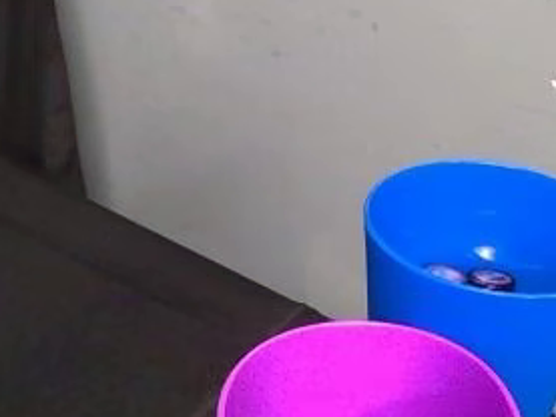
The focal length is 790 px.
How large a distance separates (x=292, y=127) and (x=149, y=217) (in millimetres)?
301

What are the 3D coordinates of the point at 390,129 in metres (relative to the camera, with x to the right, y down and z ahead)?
(0.098, -0.069, 0.685)

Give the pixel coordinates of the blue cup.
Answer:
(494, 261)

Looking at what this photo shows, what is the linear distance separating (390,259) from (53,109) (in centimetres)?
75.4

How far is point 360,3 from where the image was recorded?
647 mm

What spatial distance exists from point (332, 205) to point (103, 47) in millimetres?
329

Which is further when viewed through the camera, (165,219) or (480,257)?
(165,219)

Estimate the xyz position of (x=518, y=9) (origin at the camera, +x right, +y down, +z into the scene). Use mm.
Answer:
(174, -144, 561)

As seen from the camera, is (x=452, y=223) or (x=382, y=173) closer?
(x=452, y=223)

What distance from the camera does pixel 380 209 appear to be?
8.61 inches

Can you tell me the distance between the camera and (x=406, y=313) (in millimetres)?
198

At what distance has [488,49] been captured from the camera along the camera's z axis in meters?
0.591

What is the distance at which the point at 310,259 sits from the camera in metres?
0.833

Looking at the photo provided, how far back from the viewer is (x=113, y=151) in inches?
38.33

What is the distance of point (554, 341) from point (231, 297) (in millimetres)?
264

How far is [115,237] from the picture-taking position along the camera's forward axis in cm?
47.9

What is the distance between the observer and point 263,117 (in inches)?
30.73

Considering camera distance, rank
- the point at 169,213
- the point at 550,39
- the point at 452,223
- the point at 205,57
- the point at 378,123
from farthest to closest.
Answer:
1. the point at 169,213
2. the point at 205,57
3. the point at 378,123
4. the point at 550,39
5. the point at 452,223
